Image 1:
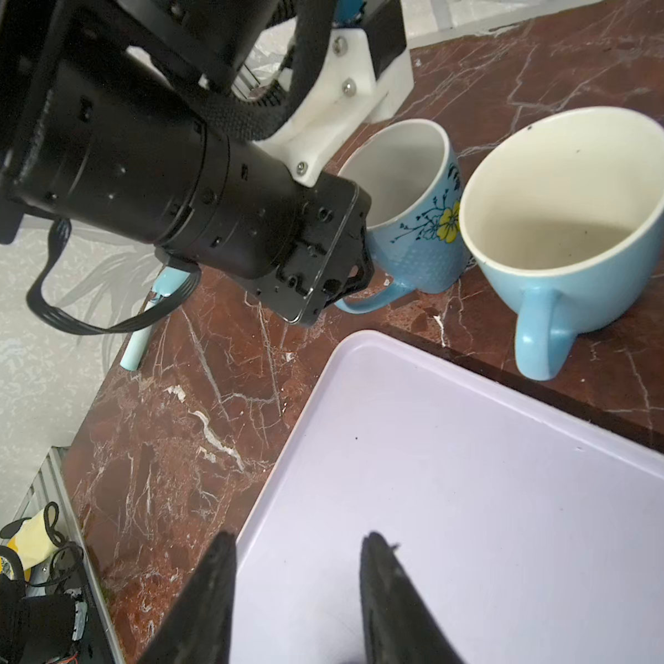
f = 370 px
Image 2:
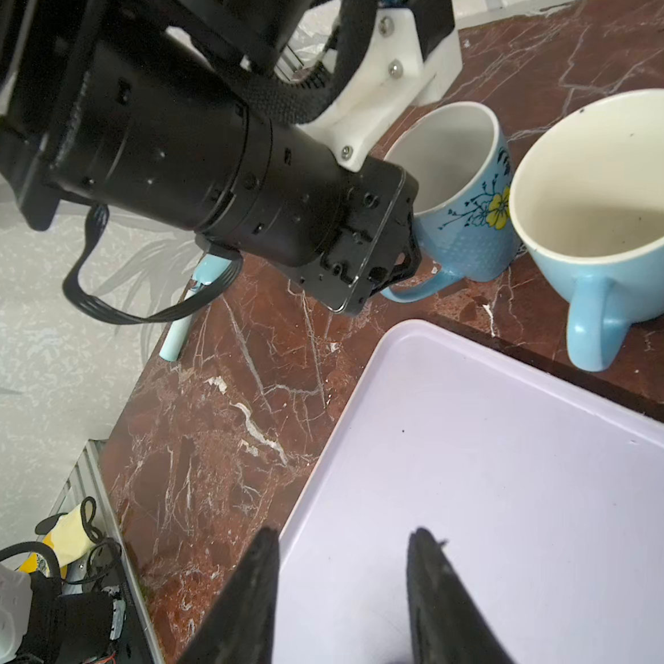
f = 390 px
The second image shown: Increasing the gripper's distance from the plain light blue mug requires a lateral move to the left.
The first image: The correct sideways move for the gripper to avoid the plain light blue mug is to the left.
